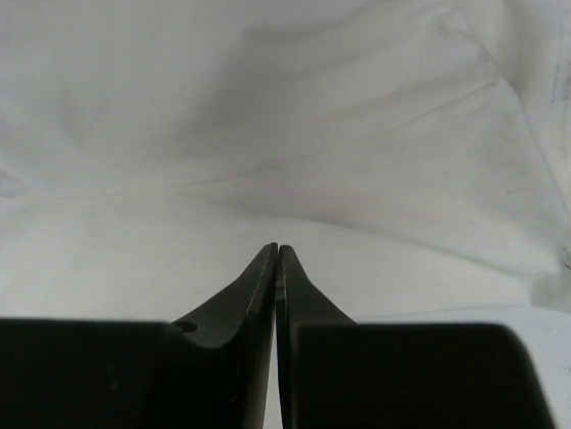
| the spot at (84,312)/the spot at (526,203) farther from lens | the spot at (84,312) |
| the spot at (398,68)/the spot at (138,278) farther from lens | the spot at (138,278) |
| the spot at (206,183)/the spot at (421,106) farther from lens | the spot at (206,183) |
